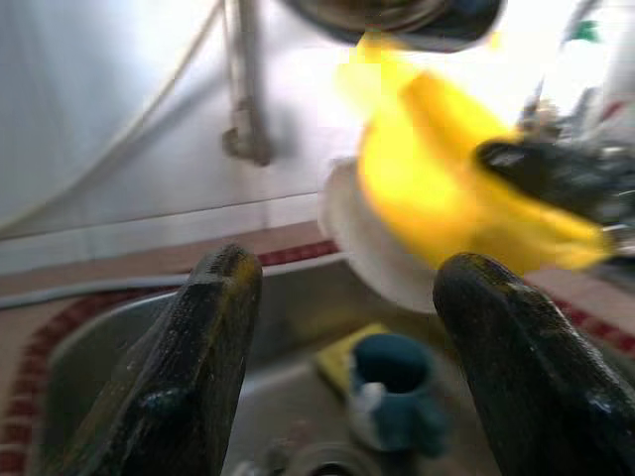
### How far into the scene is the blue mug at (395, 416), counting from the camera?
About 0.343 m from the camera.

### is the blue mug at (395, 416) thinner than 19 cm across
yep

